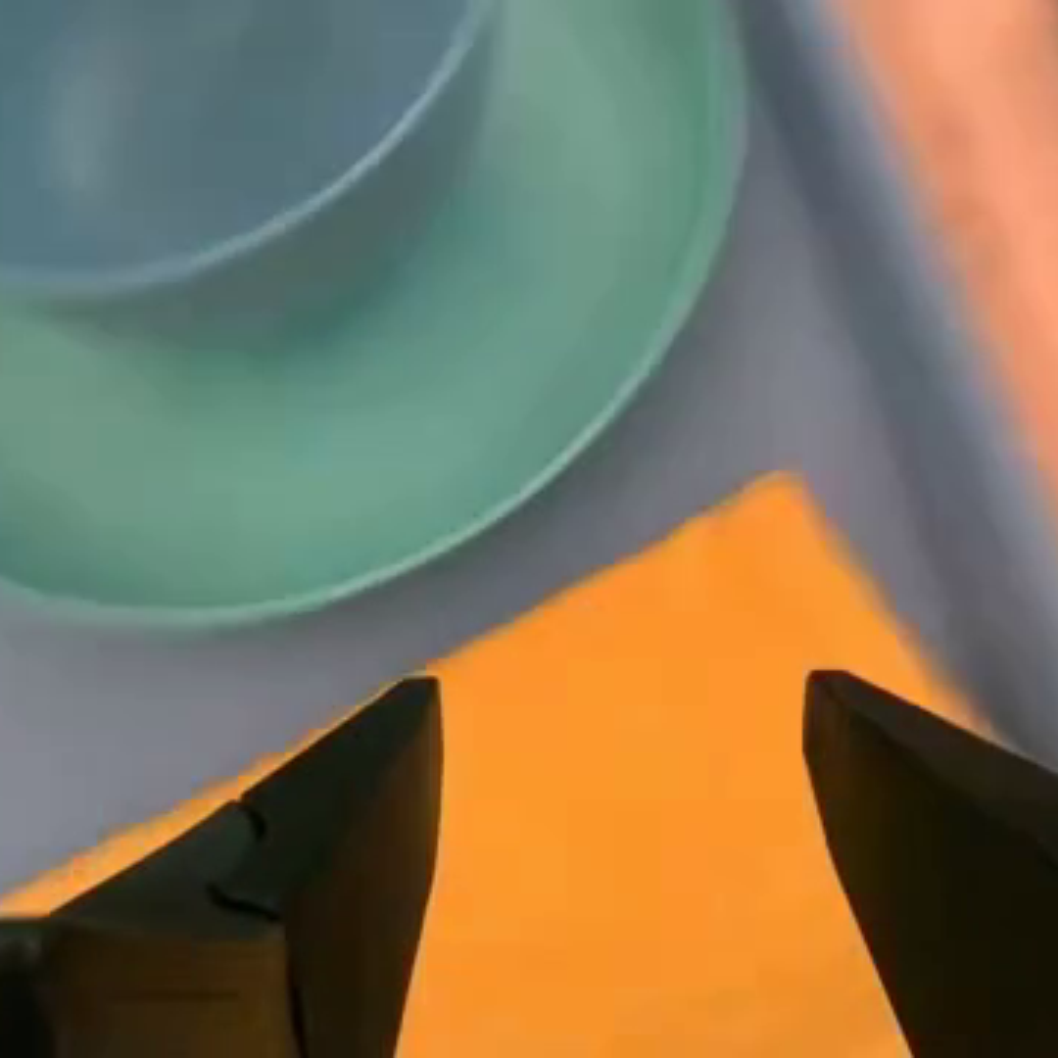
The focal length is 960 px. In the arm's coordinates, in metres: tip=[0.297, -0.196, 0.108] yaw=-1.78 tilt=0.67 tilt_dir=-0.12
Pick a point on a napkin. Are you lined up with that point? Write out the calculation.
Napkin: pixel (609, 853)
Going straight down, the gripper lands at: (609, 779)
Gap right in the image ≈ -0.001 m
Gap up in the image ≈ -0.016 m
Image right, in the arm's axes = (cos(yaw), sin(yaw)) = (cos(-1.78), sin(-1.78)) = (-0.208, -0.978)
Image up, in the arm's axes = (-sin(yaw), cos(yaw)) = (0.978, -0.208)
Move = gap right × image right + gap up × image up = -0.001 × (-0.208, -0.978) + (-0.016) × (0.978, -0.208) = (-0.015, 0.004) m
Goal = tip + move = (0.297, -0.196) + (-0.015, 0.004) = (0.282, -0.192) m
Distance to move = √((-0.015)² + 0.004²) = 0.016 m
Lined up (within 0.02 m)? 0.016 < 0.02, so yes
